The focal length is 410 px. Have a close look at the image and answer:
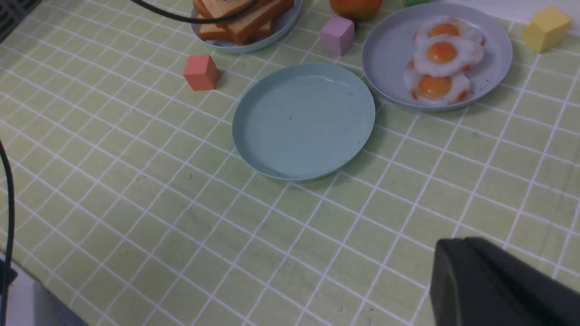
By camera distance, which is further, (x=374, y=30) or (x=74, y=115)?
(x=74, y=115)

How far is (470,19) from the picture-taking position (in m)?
0.571

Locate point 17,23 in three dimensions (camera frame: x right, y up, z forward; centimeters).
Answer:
(-56.5, 29.5, 82.4)

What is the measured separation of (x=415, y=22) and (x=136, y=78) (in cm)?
44.0

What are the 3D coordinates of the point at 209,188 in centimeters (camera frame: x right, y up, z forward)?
(-11.5, -2.3, 52.5)

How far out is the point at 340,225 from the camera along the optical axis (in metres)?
0.464

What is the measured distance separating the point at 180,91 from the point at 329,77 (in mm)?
232

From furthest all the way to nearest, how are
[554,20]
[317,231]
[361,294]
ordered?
[554,20]
[317,231]
[361,294]

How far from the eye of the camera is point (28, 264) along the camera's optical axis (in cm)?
51.9

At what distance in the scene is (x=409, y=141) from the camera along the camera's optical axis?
1.651 ft

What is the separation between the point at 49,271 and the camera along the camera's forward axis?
0.507 meters

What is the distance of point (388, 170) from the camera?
48.9cm

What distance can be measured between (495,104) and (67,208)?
1.869ft

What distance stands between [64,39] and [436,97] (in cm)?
67.1

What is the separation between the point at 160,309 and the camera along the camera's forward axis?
454mm

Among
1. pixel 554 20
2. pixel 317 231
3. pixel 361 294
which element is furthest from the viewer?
pixel 554 20

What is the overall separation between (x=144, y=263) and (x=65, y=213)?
0.151 meters

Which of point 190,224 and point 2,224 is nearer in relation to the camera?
point 190,224

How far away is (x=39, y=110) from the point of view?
671mm

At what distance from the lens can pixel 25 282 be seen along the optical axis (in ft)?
1.624

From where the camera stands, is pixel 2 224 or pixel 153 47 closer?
pixel 2 224

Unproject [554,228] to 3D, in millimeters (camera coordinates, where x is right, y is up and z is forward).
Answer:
(259, -59, 418)
